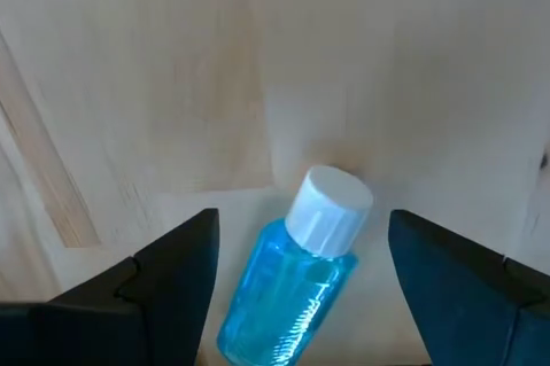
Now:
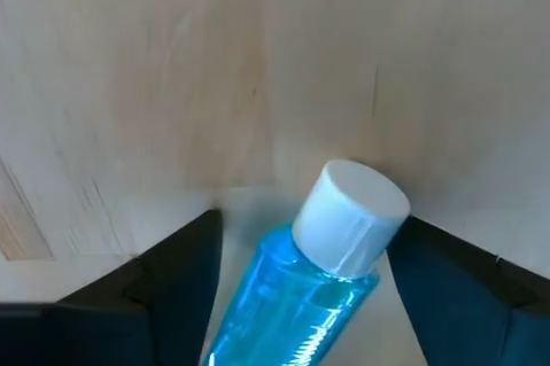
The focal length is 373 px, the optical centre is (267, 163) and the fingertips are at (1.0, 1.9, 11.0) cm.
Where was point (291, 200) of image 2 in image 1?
[285, 196]
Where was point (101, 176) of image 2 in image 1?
[138, 177]
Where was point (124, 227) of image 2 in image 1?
[156, 219]
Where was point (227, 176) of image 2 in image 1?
[235, 177]
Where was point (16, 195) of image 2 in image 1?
[74, 195]
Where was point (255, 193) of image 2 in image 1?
[257, 190]
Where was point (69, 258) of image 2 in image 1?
[113, 245]
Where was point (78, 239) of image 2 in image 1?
[121, 229]
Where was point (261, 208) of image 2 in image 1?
[263, 202]
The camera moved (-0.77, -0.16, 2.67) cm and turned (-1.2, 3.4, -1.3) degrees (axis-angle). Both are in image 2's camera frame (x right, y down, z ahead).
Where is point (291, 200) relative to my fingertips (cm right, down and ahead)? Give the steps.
Match in image 1: (285, 196)
Lens distortion: small
With the camera's turn undone = (285, 196) rotated by (1.2, -3.4, 1.3) degrees = (262, 188)
Disparity in x = 262 - 291 = -29 px
Pixels from centre = 262 - 267 = -5 px
Depth = (focal length * move right - pixels from centre * move ahead) / disparity = (373 * (-0.77) - (-5) * 2.67) / (-29) = (-287.21 - (-13.35)) / (-29) = -273.86 / (-29) = 9.4 cm
Right of the camera = (x - centre x) * depth / focal length = (291 - 267) * 9.4 / 373 = 0.6 cm
Down from the camera = (y - centre y) * depth / focal length = (200 - 163) * 9.4 / 373 = 0.9 cm
Offset = (right, down, depth) - fingertips = (0.6, 0.9, 9.4) - (1.0, 1.9, 11.0) = (-0.4, -1.0, -1.6) cm
If I closed now, would that point be between the fingertips? maybe
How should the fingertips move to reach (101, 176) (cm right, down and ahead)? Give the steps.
Match in image 1: (138, 177)
Lens distortion: small
With the camera's turn undone = (138, 177) rotated by (1.2, -3.4, 1.3) degrees = (113, 166)
Disparity in x = 113 - 101 = 12 px
Pixels from centre = 113 - 267 = -154 px
Depth = (focal length * move right - pixels from centre * move ahead) / disparity = (373 * (-0.77) - (-154) * 2.67) / 12 = (-287.21 - (-411.18)) / 12 = 123.97 / 12 = 10.3 cm
Right of the camera = (x - centre x) * depth / focal length = (101 - 267) * 10.3 / 373 = -4.6 cm
Down from the camera = (y - centre y) * depth / focal length = (176 - 163) * 10.3 / 373 = 0.4 cm
Offset = (right, down, depth) - fingertips = (-4.6, 0.4, 10.3) - (1.0, 1.9, 11.0) = (-5.6, -1.5, -0.7) cm
If I closed now, would that point be between the fingertips? no
